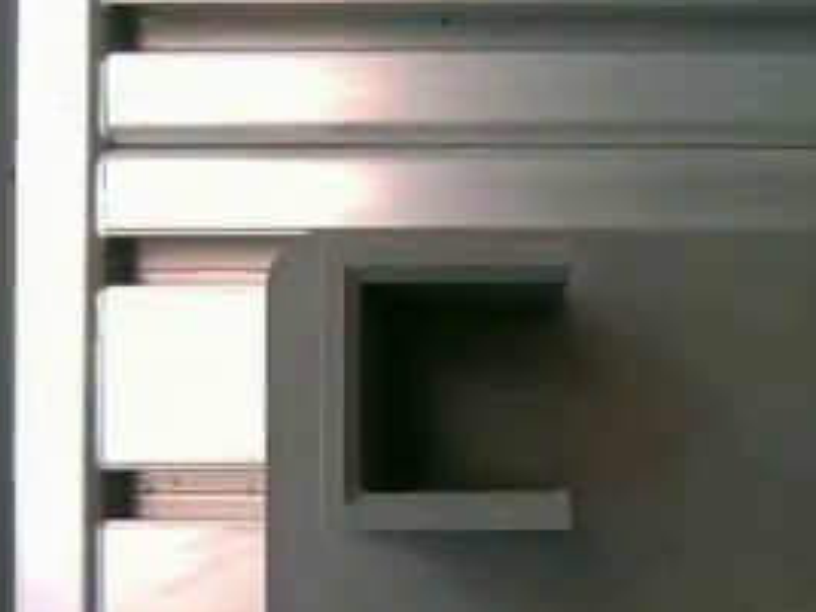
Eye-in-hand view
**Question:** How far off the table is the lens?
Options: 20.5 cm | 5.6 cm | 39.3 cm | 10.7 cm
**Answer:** 20.5 cm

